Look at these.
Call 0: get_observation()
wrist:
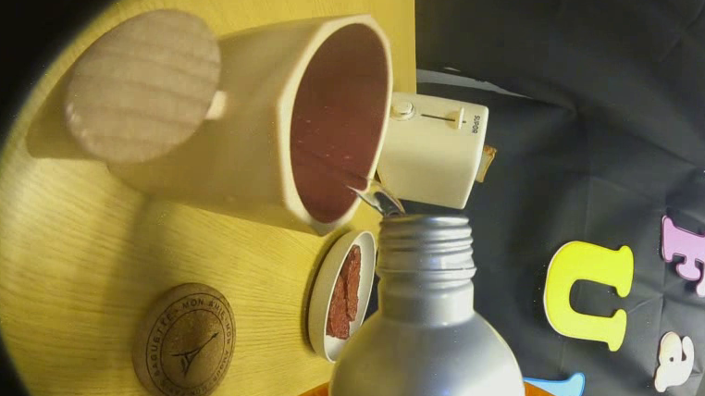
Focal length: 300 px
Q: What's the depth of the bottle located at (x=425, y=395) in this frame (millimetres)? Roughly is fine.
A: 60 mm
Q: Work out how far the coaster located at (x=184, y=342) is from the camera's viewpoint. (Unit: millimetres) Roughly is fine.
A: 135 mm
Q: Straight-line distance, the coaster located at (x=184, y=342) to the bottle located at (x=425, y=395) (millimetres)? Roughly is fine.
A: 143 mm
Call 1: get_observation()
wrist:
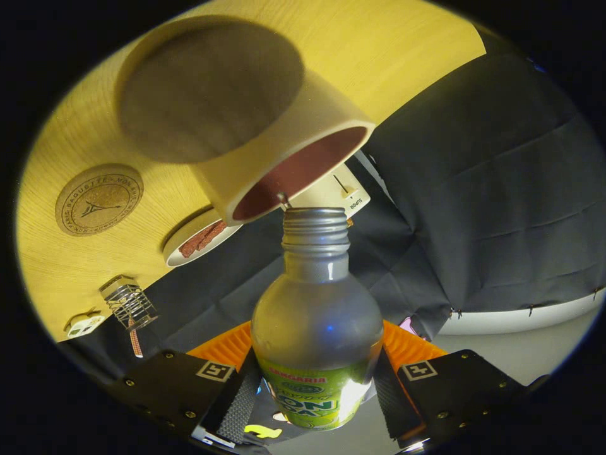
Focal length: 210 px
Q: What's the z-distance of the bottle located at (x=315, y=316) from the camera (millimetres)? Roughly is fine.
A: 74 mm
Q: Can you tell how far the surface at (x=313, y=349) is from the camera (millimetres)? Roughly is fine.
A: 69 mm
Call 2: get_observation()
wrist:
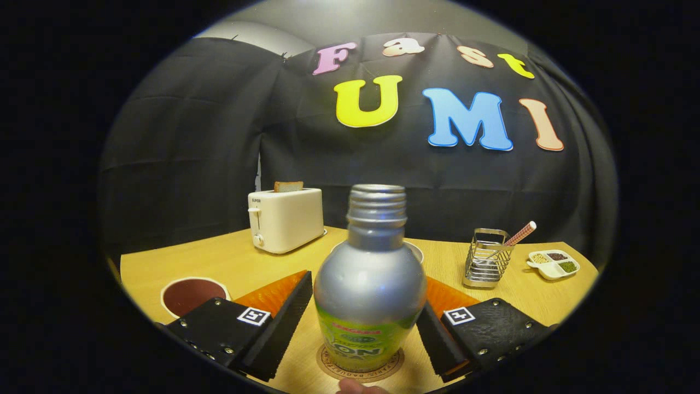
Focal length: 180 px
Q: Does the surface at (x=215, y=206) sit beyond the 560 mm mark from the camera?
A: Yep
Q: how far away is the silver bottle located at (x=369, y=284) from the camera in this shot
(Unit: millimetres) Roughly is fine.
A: 77 mm
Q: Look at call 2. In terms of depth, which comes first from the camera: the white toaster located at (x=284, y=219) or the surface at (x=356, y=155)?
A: The white toaster located at (x=284, y=219)
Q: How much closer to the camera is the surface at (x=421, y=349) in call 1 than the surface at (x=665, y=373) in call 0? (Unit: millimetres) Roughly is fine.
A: 293 mm
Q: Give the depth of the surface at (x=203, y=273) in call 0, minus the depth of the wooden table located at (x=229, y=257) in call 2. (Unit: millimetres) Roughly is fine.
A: -185 mm
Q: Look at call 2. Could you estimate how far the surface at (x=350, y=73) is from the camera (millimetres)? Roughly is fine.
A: 632 mm
